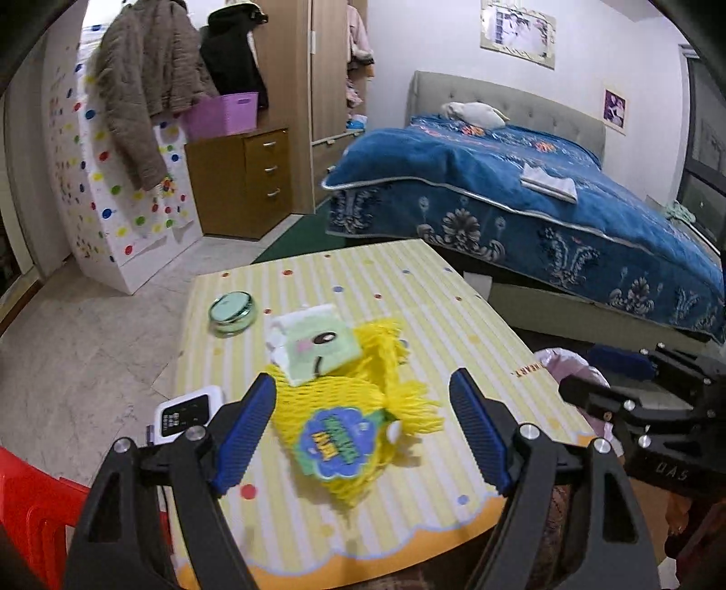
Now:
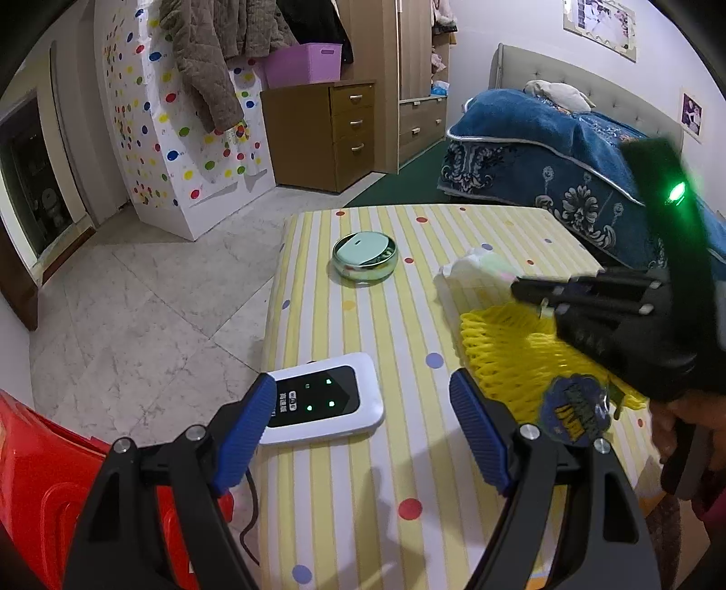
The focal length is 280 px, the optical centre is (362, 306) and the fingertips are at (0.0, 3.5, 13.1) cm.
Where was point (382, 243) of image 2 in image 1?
[242, 301]
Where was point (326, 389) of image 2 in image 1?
[195, 410]
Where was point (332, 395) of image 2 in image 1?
[198, 413]
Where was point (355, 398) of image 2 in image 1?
[208, 415]
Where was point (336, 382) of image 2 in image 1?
[199, 405]
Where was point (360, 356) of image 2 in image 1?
[213, 387]
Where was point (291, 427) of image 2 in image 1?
[175, 435]
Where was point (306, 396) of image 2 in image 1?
[183, 416]
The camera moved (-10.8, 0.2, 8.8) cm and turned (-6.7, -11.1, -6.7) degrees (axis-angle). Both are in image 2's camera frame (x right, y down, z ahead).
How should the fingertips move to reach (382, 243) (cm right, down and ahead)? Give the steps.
Same point in image 1: (242, 301)
Lens distortion: too large to triangulate
Depth ≈ 28.8 cm
Right of the camera = (x - centre x) × depth / focal length = (382 - 362) × 28.8 / 280 = 2.1 cm
Down from the camera = (y - centre y) × depth / focal length = (243 - 306) × 28.8 / 280 = -6.5 cm
From the fingertips = (right, down, depth) - fingertips = (2.1, -6.5, 28.8) - (0.0, 3.5, 13.1) = (2.1, -10.0, 15.7) cm
Between the fingers? no
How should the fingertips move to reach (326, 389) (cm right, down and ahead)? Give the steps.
Same point in image 1: (195, 410)
Lens distortion: too large to triangulate
Depth ≈ 18.6 cm
Right of the camera ≈ -2.4 cm
Down from the camera ≈ 5.7 cm
From the fingertips = (right, down, depth) - fingertips = (-2.4, 5.7, 18.6) - (0.0, 3.5, 13.1) = (-2.4, 2.2, 5.5) cm
Between the fingers? no
